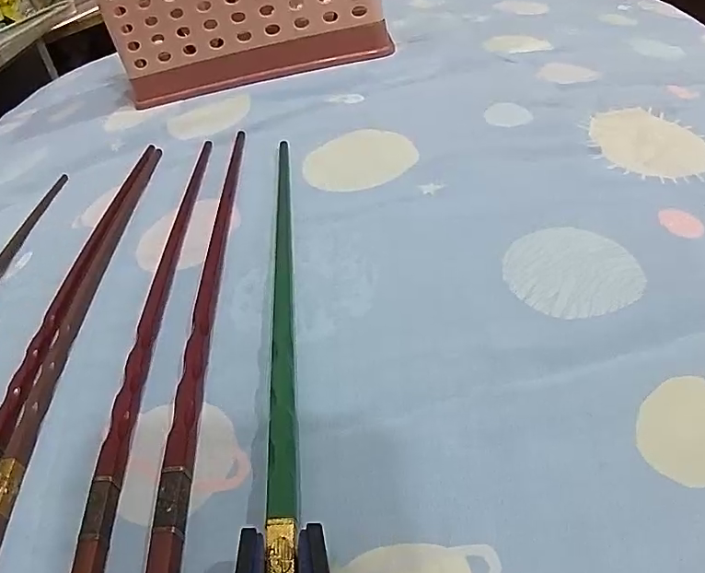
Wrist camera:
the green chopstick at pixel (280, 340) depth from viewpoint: 17.3 centimetres
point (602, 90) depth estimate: 28.5 centimetres
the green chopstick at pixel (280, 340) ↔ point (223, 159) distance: 14.2 centimetres
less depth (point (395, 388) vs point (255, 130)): Point (395, 388)
